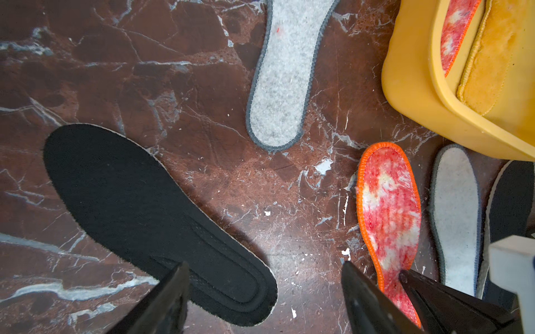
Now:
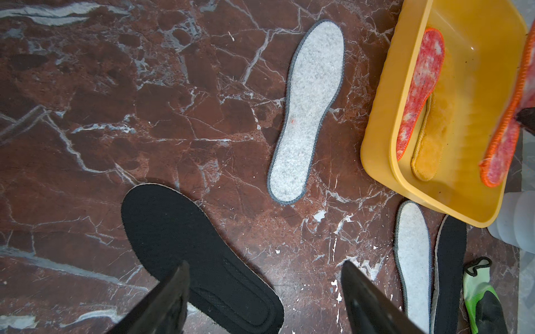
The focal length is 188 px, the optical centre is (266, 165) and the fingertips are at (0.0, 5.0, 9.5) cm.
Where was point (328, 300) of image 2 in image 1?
[338, 273]
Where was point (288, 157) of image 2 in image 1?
[274, 83]
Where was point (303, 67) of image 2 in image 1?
out of view
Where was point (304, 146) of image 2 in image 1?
[297, 68]
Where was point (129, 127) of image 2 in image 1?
[42, 47]
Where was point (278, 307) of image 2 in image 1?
[269, 281]
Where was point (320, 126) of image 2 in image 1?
[320, 37]
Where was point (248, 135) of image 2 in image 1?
[216, 55]
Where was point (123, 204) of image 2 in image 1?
[45, 151]
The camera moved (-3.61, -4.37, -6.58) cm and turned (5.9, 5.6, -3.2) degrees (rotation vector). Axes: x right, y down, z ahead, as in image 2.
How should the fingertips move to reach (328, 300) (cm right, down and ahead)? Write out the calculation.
Match in image 1: (338, 273)
Lens distortion: small
With the camera's turn undone = (338, 273) rotated by (-5.9, -5.6, 3.2) degrees = (315, 300)
Shift in x = 315 - 328 = -13 px
Pixels from centre = 315 - 266 = 49 px
Depth = (focal length * move right - pixels from centre * move ahead) / shift = (188 * (-3.61) - 49 * (-6.58)) / (-13) = (-678.68 - (-322.42)) / (-13) = -356.26 / (-13) = 27.4 cm
Right of the camera ≈ 9.1 cm
Down from the camera ≈ 18.4 cm
From the fingertips = (right, down, depth) - fingertips = (9.1, 18.4, 27.4) - (0.0, 5.0, 9.5) = (9.1, 13.4, 17.9) cm
Would the fingertips close on that exact spot? no
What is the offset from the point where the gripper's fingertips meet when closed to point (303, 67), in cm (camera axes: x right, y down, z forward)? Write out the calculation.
Match in image 1: out of view, so can't triangulate
Depth ≈ 26.4 cm
Right of the camera ≈ 5.2 cm
Down from the camera ≈ -13.0 cm
From the fingertips = (right, down, depth) - fingertips = (5.2, -13.0, 26.4) - (0.0, 5.0, 9.5) = (5.2, -18.0, 16.9) cm
Would the fingertips close on that exact spot? no
